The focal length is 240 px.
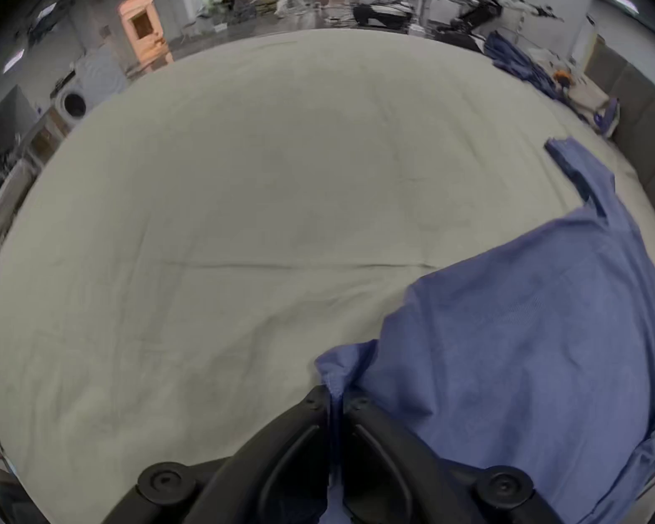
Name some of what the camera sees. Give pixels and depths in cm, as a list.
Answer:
- shirt [522,376]: 10.0 cm

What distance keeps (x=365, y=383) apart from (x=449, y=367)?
48 mm

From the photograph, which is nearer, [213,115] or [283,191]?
[283,191]

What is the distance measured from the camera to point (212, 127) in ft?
0.727

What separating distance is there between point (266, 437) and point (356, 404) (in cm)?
3.7

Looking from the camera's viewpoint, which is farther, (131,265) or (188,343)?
(131,265)

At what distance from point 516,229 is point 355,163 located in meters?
0.140

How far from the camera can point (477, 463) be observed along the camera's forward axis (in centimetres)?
8.1

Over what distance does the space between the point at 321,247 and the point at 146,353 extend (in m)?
0.134

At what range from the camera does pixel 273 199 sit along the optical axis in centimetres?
16.4

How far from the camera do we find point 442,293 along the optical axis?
0.126 meters

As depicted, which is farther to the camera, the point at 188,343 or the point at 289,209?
the point at 289,209

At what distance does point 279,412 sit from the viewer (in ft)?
0.336

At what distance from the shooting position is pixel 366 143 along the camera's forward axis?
0.190 meters

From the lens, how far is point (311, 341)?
120 millimetres

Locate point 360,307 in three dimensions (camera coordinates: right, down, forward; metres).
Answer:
(0.018, 0.025, 0.127)

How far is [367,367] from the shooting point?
10.8 centimetres

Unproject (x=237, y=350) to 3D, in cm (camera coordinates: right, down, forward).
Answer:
(-5.0, 4.7, 11.8)
